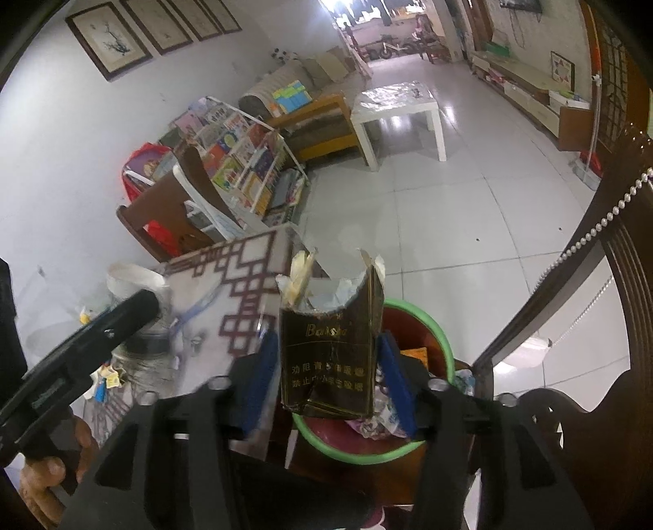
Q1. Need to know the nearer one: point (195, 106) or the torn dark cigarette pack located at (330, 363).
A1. the torn dark cigarette pack located at (330, 363)

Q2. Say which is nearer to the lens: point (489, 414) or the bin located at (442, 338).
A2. point (489, 414)

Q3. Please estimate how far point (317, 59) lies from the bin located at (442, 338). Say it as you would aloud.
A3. one hundred eighteen inches

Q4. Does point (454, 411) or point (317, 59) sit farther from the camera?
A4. point (317, 59)

